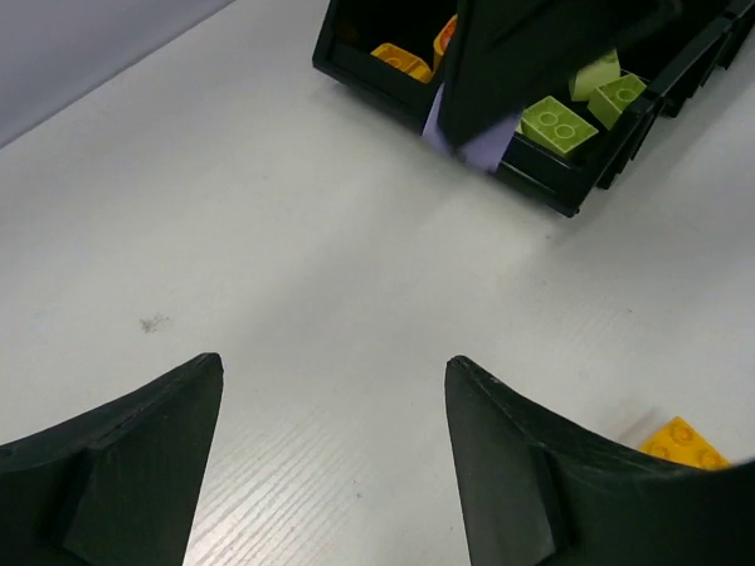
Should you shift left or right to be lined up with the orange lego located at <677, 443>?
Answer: right
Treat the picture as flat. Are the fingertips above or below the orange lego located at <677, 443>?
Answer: Above.
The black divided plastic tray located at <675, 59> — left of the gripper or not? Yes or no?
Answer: No.
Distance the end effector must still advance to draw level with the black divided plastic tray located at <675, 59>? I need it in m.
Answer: 0.210
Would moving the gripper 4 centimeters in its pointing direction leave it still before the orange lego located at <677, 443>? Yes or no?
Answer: No.
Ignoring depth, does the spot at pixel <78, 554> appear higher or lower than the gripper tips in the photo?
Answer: Lower.
